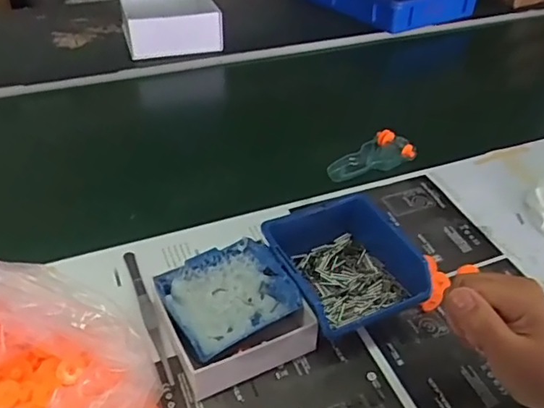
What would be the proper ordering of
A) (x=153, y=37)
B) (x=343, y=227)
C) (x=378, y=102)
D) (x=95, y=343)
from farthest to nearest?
1. (x=378, y=102)
2. (x=153, y=37)
3. (x=343, y=227)
4. (x=95, y=343)

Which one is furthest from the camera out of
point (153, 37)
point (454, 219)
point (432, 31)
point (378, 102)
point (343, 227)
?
point (378, 102)

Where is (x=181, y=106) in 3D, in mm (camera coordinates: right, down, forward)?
(-163, -176, 995)

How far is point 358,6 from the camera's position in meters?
1.07

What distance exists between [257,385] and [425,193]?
1.008 feet

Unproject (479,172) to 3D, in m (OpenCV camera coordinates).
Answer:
(0.254, -0.038, 0.655)

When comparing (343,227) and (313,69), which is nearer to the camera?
(343,227)

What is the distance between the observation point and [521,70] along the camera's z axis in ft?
3.87

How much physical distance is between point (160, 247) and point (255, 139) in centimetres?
62.5

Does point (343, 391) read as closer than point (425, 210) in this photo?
Yes

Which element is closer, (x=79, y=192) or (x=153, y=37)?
(x=153, y=37)

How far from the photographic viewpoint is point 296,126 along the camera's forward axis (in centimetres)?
116.3

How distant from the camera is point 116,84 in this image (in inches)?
35.45

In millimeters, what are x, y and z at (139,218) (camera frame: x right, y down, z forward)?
(-277, 29, 1151)

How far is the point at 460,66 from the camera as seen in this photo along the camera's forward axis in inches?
44.30

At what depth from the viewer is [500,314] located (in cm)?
35.7

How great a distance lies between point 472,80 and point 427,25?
239mm

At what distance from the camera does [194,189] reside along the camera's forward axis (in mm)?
1181

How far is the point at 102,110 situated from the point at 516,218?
688 millimetres

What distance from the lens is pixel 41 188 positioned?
102.5cm

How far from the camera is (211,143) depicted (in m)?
1.11

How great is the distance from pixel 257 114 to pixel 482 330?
2.646 ft

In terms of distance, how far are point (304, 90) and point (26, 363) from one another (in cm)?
76.9
